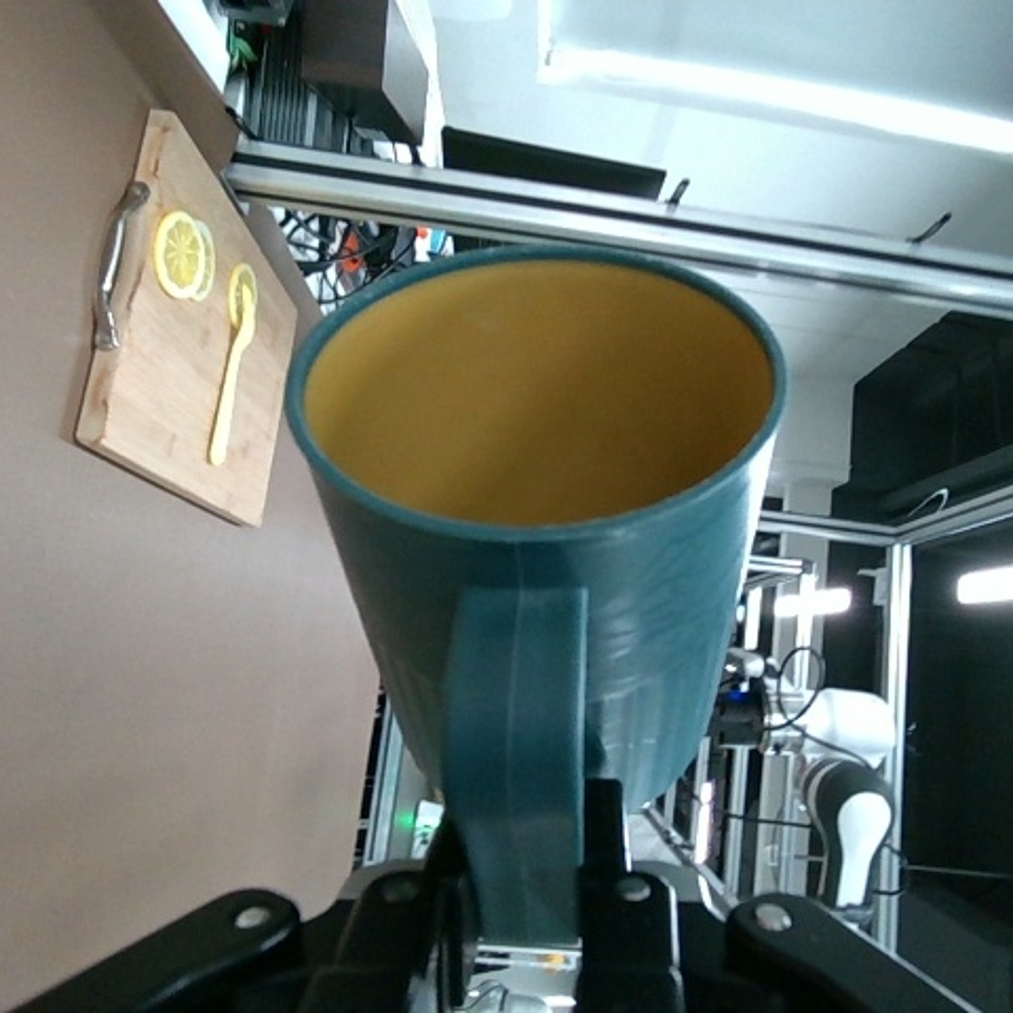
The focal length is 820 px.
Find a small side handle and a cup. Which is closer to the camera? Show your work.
Small side handle: at (108, 336), depth ~ 51.7 cm
Cup: at (534, 427), depth ~ 16.3 cm
Depths: 16.3 < 51.7
Closer to the camera: cup
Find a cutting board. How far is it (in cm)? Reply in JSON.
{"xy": [150, 395], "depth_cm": 57.2}
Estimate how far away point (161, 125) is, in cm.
55.2
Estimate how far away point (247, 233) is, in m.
0.713
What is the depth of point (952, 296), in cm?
73.4
